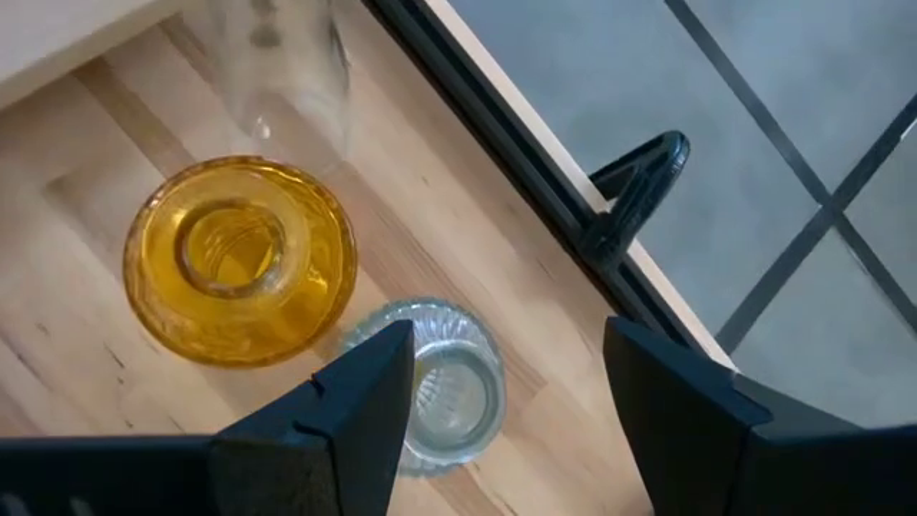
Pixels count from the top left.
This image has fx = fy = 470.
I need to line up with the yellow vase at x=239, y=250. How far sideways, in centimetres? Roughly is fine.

8 left

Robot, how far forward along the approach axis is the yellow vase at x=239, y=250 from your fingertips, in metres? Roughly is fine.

0.04

